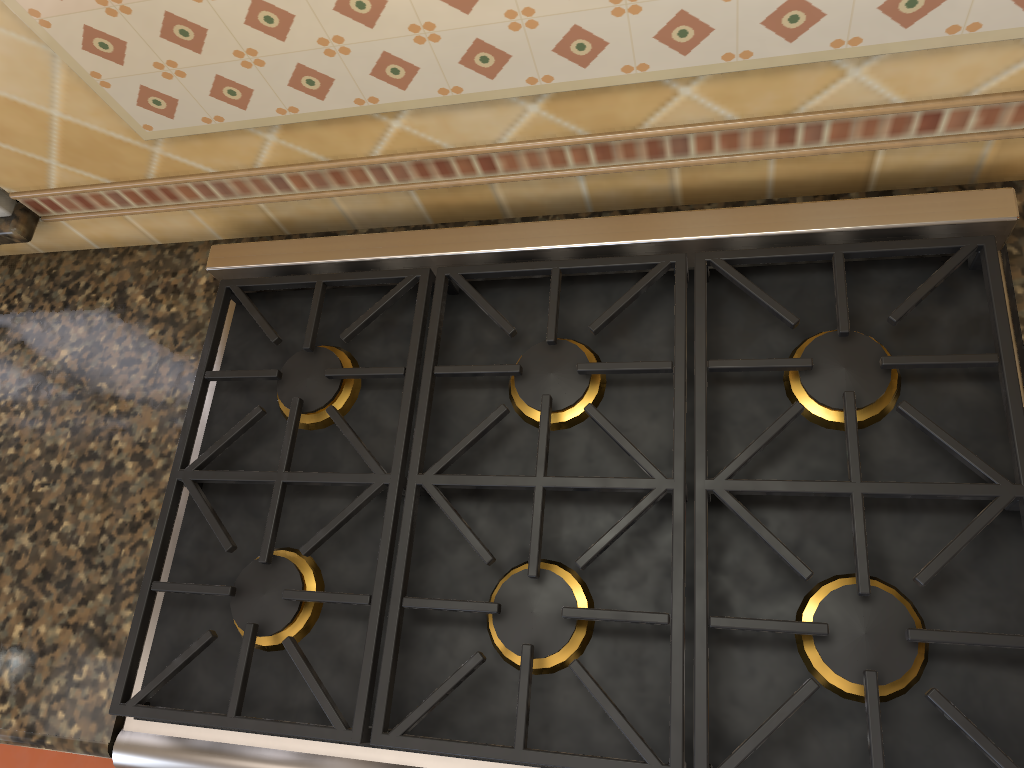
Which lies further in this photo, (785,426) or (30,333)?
(30,333)

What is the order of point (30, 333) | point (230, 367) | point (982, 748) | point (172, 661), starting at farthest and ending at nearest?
point (30, 333) → point (230, 367) → point (172, 661) → point (982, 748)

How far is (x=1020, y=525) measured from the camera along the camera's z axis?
2.263 feet

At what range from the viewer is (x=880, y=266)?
0.814m

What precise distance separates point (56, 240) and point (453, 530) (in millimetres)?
747

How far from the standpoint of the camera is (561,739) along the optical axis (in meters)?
0.718

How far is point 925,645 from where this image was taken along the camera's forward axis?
0.666 m

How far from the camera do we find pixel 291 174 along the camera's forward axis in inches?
36.03

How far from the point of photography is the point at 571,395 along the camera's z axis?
0.819 meters

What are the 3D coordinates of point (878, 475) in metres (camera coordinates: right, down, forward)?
(0.345, 0.086, 0.736)

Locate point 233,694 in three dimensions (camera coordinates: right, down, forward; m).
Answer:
(-0.273, 0.305, 0.767)

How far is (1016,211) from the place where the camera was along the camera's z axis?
0.745 m

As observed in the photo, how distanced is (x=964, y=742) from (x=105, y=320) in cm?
108.8

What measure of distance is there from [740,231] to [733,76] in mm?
160

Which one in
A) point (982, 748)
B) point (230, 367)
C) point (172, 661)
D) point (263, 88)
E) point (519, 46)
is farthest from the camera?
point (230, 367)

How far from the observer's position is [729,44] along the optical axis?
2.214 ft

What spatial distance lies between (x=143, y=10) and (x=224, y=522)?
0.531 metres

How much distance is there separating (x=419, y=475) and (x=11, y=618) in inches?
21.24

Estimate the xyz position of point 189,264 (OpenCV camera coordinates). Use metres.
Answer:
(-0.440, -0.163, 1.067)

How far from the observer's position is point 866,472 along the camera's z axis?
740 mm

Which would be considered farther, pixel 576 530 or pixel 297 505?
pixel 297 505

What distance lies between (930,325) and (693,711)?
441mm

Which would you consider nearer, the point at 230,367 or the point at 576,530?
the point at 576,530
